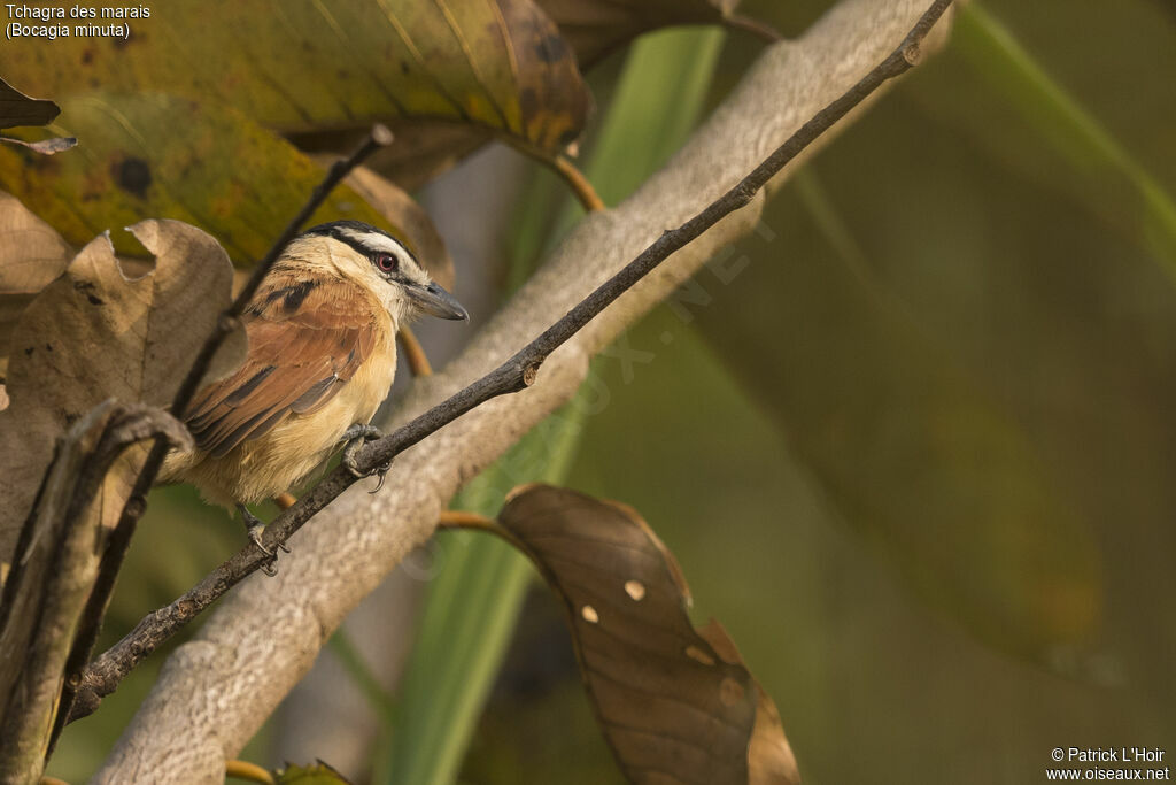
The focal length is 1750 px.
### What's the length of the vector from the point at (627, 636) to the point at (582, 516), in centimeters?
roughly 3.5 centimeters

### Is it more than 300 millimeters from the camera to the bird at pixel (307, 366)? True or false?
true

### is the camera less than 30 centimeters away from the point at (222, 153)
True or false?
false

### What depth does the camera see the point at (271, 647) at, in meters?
0.452 meters or so.

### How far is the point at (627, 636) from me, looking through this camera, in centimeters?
Estimated at 48.5 centimeters.

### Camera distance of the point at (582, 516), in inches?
Maybe 19.2 inches.

